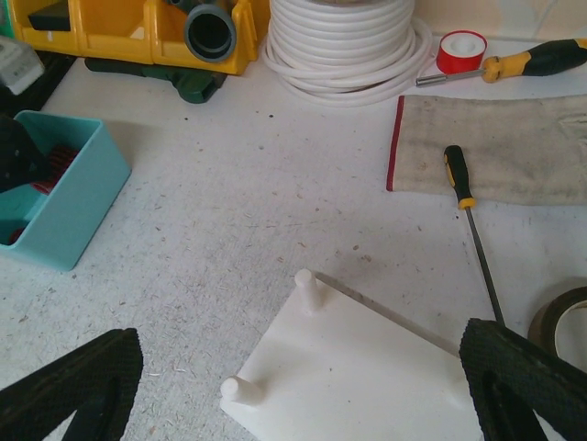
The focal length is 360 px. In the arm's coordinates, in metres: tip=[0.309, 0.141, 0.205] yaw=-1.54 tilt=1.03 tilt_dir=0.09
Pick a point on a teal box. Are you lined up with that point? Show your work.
Teal box: at (61, 220)
Going straight down, the gripper lands at: (322, 405)
Error right in the image ≈ -0.226 m
Error up in the image ≈ 0.142 m
Image right, in the arm's axes = (cos(yaw), sin(yaw)) = (cos(-1.54), sin(-1.54)) = (0.031, -1.000)
Image up, in the arm's axes = (-sin(yaw), cos(yaw)) = (1.000, 0.031)
Move = error right · image right + error up · image up = -0.226 · (0.031, -1.000) + 0.142 · (1.000, 0.031) = (0.135, 0.230) m
Target = tip + move = (0.309, 0.141) + (0.135, 0.230) = (0.444, 0.371) m
Length of the move = √(0.135² + 0.230²) = 0.267 m
Lined up (within 0.02 m)? 0.267 ≥ 0.02, so no
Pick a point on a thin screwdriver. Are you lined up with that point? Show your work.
Thin screwdriver: at (455, 163)
Going straight down, the gripper lands at: (322, 405)
Error right in the image ≈ 0.127 m
Error up in the image ≈ 0.191 m
Image right, in the arm's axes = (cos(yaw), sin(yaw)) = (cos(-1.54), sin(-1.54)) = (0.031, -1.000)
Image up, in the arm's axes = (-sin(yaw), cos(yaw)) = (1.000, 0.031)
Move = error right · image right + error up · image up = 0.127 · (0.031, -1.000) + 0.191 · (1.000, 0.031) = (0.195, -0.121) m
Target = tip + move = (0.309, 0.141) + (0.195, -0.121) = (0.504, 0.020) m
Length of the move = √(0.195² + (-0.121)²) = 0.229 m
Lined up (within 0.02 m)? 0.229 ≥ 0.02, so no
